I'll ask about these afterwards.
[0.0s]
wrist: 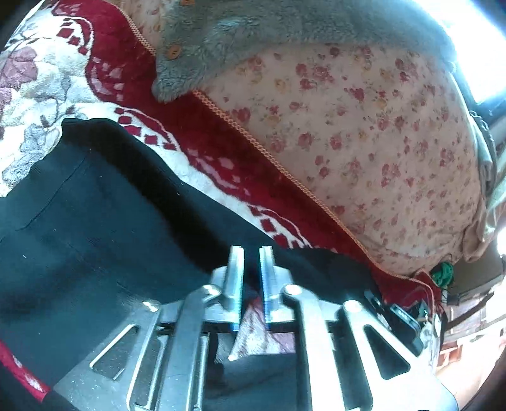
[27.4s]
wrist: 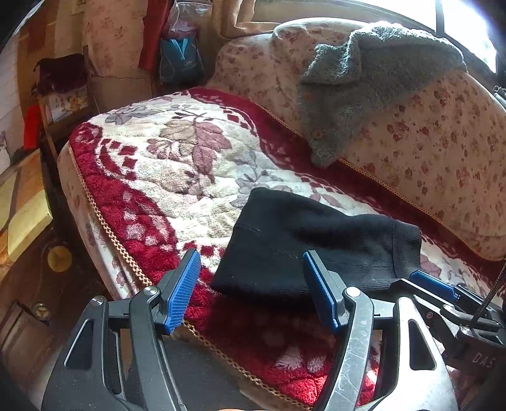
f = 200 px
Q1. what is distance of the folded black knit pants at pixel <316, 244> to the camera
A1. approx. 20.7 centimeters

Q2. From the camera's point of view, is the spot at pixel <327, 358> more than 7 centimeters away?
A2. yes

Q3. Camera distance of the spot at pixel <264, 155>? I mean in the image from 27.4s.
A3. approx. 46.0 centimeters

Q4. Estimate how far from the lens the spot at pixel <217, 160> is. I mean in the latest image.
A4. approx. 37.4 centimeters

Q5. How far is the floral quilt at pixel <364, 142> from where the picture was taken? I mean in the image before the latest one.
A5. approx. 30.6 centimeters

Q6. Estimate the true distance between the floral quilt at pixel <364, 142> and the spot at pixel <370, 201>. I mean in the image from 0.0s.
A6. approx. 12.5 centimeters

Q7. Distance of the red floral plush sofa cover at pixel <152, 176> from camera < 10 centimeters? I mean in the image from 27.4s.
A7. no

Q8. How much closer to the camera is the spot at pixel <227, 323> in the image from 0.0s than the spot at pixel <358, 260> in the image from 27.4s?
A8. 12.3 centimeters

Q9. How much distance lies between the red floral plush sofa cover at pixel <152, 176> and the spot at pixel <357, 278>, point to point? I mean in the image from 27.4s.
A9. approx. 31.4 centimeters

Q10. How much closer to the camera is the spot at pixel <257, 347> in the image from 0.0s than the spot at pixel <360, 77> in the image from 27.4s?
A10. 20.4 centimeters

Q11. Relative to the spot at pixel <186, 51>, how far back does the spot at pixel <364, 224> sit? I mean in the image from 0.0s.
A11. approx. 15.9 centimeters

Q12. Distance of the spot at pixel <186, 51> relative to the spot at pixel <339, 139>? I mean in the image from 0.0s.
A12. approx. 29.8 centimeters

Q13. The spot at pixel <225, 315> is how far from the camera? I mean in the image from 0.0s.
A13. approx. 6.7 centimeters

